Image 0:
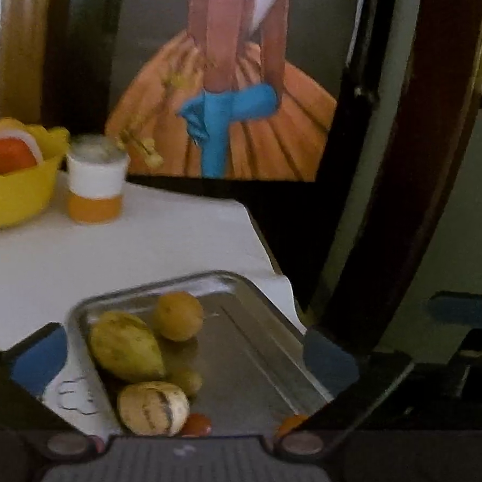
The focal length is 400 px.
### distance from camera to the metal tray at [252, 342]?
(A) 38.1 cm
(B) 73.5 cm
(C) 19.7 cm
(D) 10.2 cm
A

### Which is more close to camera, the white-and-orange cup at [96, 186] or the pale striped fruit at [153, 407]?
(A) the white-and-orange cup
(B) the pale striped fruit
B

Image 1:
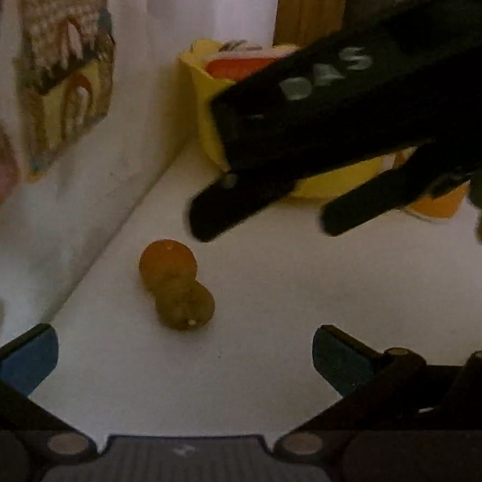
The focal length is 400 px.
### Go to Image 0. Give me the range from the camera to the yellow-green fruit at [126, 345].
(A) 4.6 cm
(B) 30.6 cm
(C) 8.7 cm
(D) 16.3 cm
B

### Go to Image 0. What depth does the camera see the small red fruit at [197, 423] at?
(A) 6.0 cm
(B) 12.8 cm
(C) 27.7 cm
C

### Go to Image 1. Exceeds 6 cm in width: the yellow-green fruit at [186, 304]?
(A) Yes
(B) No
B

